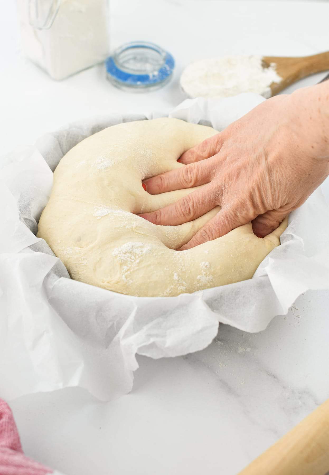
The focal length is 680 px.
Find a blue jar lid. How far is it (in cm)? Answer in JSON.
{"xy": [140, 66], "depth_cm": 84.8}
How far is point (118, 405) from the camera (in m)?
0.51
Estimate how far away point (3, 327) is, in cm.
51.7
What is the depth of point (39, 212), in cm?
58.9
